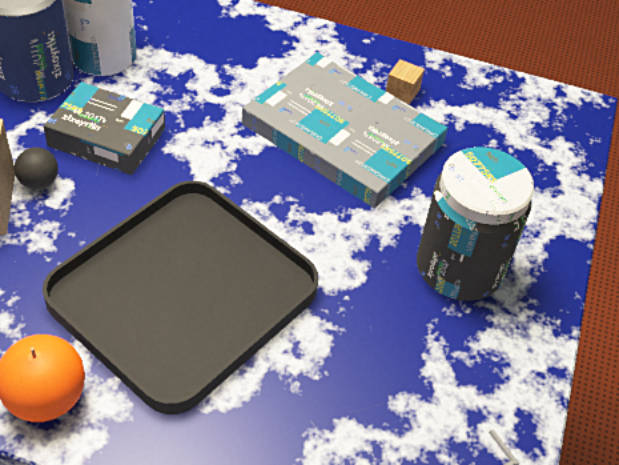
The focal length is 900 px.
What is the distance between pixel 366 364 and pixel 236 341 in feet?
0.341

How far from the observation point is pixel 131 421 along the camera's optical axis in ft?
2.179

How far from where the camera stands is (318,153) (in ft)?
2.695

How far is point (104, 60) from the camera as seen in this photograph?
0.881m

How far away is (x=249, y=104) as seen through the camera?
0.857 metres

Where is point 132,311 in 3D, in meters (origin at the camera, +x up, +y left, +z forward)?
(-0.063, 0.142, 0.722)

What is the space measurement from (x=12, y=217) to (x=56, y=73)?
0.521ft

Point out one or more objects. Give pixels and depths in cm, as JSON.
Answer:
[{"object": "can", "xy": [25, 32], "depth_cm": 80.2}, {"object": "cube", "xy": [405, 81], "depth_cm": 88.9}, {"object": "box", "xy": [345, 128], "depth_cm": 84.5}]

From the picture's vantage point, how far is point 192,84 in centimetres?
90.2

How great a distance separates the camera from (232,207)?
78.5 centimetres

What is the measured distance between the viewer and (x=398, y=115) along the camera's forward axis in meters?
0.862

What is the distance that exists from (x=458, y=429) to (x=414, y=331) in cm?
9.0

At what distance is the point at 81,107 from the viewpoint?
2.725 feet

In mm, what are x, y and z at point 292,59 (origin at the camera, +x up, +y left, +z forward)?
(181, 18, 939)
